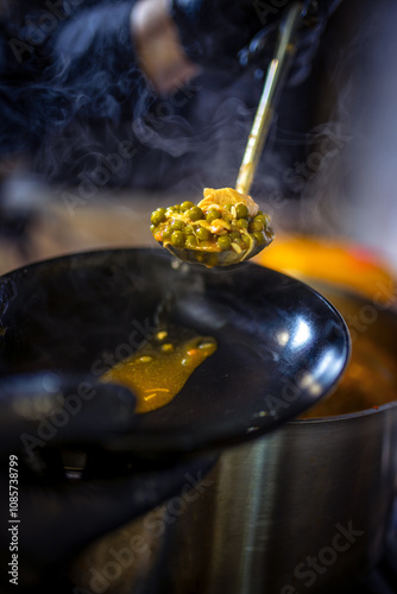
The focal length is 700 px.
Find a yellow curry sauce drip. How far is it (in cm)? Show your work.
Location: (162, 367)
Endpoints: (128, 387), (209, 336)
Size in the image = sqrt((209 - 128)**2 + (387 - 336)**2) = 96 px
Real size ~ 7.6 cm
Depth = focal length * real size / size in the image = 700 * 7.6 / 96 = 55.4 cm
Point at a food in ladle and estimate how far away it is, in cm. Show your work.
Location: (213, 228)
Endpoints: (151, 229), (270, 227)
Size in the image = sqrt((270 - 151)**2 + (229 - 227)**2) = 119 px
Real size ~ 9.3 cm
Depth = focal length * real size / size in the image = 700 * 9.3 / 119 = 54.7 cm
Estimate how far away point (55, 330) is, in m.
0.574
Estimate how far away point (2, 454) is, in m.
0.395
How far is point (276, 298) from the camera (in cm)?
57.6
